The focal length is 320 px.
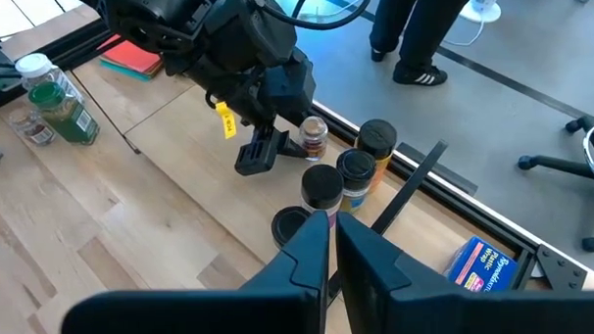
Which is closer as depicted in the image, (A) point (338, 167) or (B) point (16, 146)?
(A) point (338, 167)

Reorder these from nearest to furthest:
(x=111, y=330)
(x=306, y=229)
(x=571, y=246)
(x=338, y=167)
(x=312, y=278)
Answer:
(x=111, y=330), (x=312, y=278), (x=306, y=229), (x=338, y=167), (x=571, y=246)

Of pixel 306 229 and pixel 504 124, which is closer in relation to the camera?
pixel 306 229

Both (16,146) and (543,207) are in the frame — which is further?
(543,207)

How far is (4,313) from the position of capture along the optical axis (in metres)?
0.413

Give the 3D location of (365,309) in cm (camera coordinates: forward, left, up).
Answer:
(7.2, -1.6, -3.3)

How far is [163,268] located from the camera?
44.1 centimetres

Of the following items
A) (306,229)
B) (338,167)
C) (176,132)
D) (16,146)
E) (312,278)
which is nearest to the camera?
(312,278)

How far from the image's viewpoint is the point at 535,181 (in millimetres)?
1387

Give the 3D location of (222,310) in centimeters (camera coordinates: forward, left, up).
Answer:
(3.5, 0.8, -1.6)

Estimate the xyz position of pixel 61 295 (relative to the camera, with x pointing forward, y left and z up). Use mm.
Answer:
(424, 315, -172)

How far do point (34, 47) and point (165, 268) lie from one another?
59.4cm

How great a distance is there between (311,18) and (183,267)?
199.9 cm

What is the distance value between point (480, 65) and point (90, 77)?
1916mm

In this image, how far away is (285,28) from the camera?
1.056ft

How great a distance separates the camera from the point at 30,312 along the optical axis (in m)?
0.413

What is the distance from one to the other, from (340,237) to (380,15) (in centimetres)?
184.0

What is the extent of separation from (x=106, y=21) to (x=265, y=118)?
0.189 m

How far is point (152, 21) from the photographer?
30.0 cm

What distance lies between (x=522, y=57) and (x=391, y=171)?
188.1cm

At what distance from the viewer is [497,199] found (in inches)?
52.93

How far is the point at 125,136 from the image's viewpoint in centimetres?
50.7

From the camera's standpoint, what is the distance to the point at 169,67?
1.175 ft
